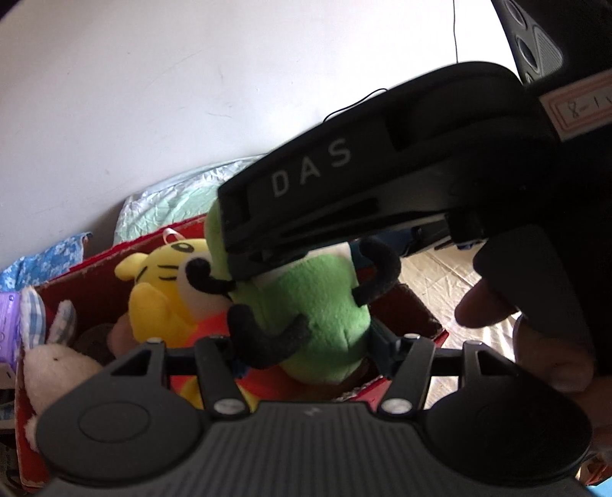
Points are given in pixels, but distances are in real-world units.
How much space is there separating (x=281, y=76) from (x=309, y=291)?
59.1 cm

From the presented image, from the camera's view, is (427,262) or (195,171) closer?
(427,262)

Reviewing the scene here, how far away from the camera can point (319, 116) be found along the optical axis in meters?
0.644

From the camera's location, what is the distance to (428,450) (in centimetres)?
4.4

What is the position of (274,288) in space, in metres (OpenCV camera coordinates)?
(-0.018, 0.015, 0.123)

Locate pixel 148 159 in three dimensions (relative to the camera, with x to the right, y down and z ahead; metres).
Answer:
(-0.364, -0.206, 0.519)

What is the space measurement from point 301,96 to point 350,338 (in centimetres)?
62.2

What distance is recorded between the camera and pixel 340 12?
48.1 cm

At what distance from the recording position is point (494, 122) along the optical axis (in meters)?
0.035

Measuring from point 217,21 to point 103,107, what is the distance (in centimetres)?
28.9

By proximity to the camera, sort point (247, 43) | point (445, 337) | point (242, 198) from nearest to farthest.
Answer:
point (242, 198) < point (445, 337) < point (247, 43)

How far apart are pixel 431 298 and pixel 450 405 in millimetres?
289

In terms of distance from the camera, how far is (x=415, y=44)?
60.2 cm

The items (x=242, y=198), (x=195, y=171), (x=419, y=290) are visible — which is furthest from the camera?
(x=195, y=171)

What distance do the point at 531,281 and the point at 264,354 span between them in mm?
98

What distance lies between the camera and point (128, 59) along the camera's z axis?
36.7cm

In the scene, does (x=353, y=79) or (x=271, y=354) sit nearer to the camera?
(x=271, y=354)

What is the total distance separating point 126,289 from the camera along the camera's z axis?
8.54 inches

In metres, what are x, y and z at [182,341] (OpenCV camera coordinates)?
(-0.075, 0.050, 0.144)

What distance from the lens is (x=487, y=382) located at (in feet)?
0.203

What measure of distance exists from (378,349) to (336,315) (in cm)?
2.4

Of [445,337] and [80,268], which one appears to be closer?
[445,337]

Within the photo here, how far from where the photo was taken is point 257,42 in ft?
1.539
